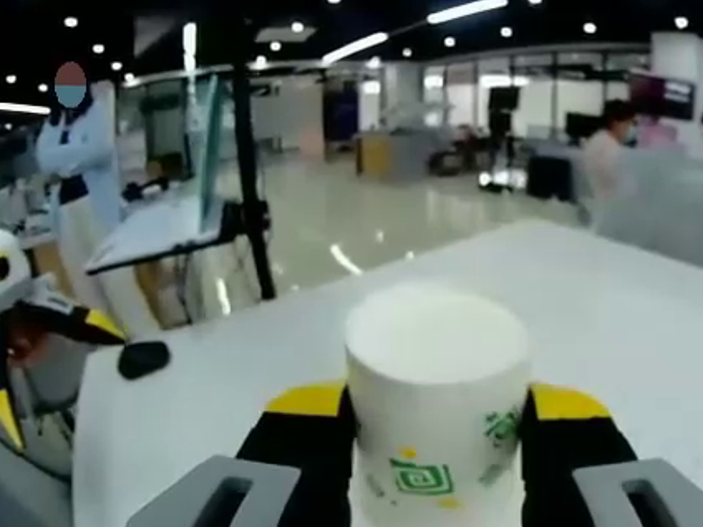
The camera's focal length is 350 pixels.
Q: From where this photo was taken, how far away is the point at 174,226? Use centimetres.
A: approx. 60.6 centimetres
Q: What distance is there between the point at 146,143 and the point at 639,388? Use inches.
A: approx. 281.1 inches
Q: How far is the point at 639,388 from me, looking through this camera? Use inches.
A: approx. 12.3 inches
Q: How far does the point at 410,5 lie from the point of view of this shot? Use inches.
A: approx. 152.6 inches
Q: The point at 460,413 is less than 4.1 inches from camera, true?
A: yep
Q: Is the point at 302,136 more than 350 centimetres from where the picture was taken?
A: yep
